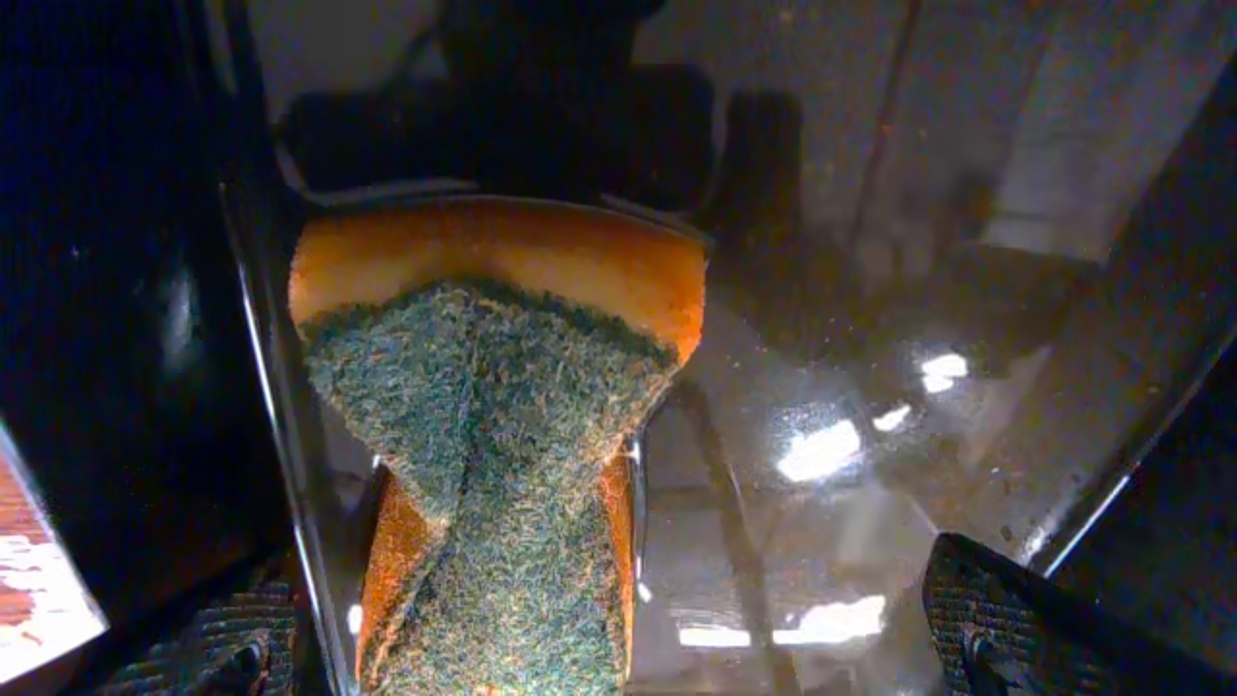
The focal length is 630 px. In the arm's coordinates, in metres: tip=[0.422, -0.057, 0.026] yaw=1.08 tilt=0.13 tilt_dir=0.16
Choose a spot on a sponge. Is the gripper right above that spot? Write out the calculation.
Sponge: at (495, 316)
Going straight down, the gripper lands at: (605, 437)
Error right in the image ≈ -0.013 m
Error up in the image ≈ 0.048 m
Image right, in the arm's axes = (cos(yaw), sin(yaw)) = (cos(1.08), sin(1.08)) = (0.471, 0.882)
Image up, in the arm's axes = (-sin(yaw), cos(yaw)) = (-0.882, 0.471)
Move = error right · image right + error up · image up = -0.013 · (0.471, 0.882) + 0.048 · (-0.882, 0.471) = (-0.048, 0.011) m
Target = tip + move = (0.422, -0.057) + (-0.048, 0.011) = (0.374, -0.046) m
Distance to move = √((-0.048)² + 0.011²) = 0.049 m
Lined up (within 0.02 m)? 0.049 ≥ 0.02, so no
